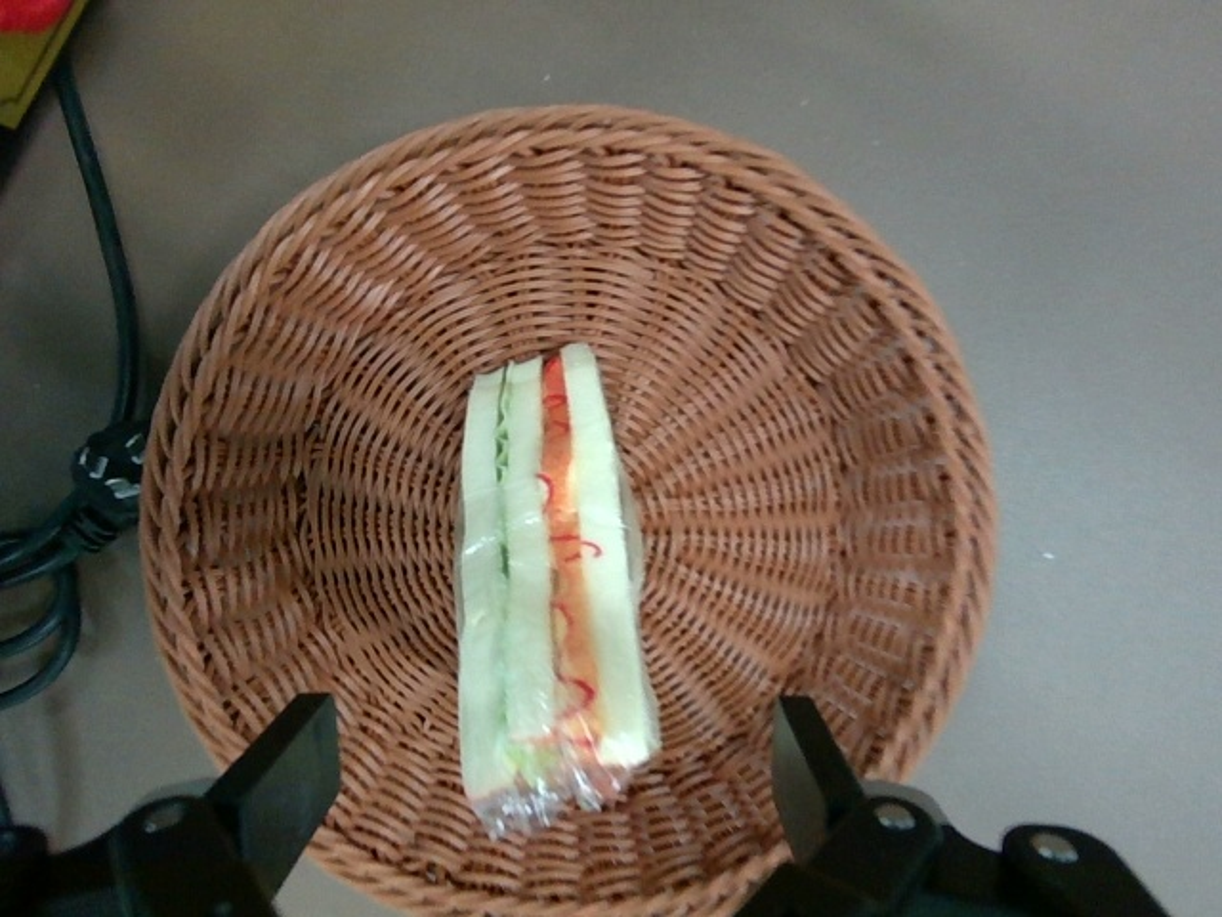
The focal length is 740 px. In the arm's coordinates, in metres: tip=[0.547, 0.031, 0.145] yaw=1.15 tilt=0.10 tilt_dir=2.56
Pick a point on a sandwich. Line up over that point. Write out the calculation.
Sandwich: pixel (550, 598)
Going straight down, the gripper lands at: (568, 655)
Error right in the image ≈ -0.005 m
Error up in the image ≈ 0.012 m
Image right, in the arm's axes = (cos(yaw), sin(yaw)) = (cos(1.15), sin(1.15)) = (0.408, 0.913)
Image up, in the arm's axes = (-sin(yaw), cos(yaw)) = (-0.913, 0.408)
Move = error right · image right + error up · image up = -0.005 · (0.408, 0.913) + 0.012 · (-0.913, 0.408) = (-0.013, 0.000) m
Goal = tip + move = (0.547, 0.031) + (-0.013, 0.000) = (0.534, 0.031) m
Length of the move = √((-0.013)² + 0.000²) = 0.013 m
Already lined up (within 0.02 m)? 0.013 < 0.02, so yes
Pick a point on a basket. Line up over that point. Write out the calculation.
Basket: pixel (804, 346)
Going straight down, the gripper lands at: (568, 655)
Error right in the image ≈ 0.088 m
Error up in the image ≈ 0.090 m
Image right, in the arm's axes = (cos(yaw), sin(yaw)) = (cos(1.15), sin(1.15)) = (0.408, 0.913)
Image up, in the arm's axes = (-sin(yaw), cos(yaw)) = (-0.913, 0.408)
Move = error right · image right + error up · image up = 0.088 · (0.408, 0.913) + 0.090 · (-0.913, 0.408) = (-0.046, 0.117) m
Goal = tip + move = (0.547, 0.031) + (-0.046, 0.117) = (0.501, 0.148) m
Length of the move = √((-0.046)² + 0.117²) = 0.126 m
Already lined up (within 0.02 m)? 0.126 ≥ 0.02, so no
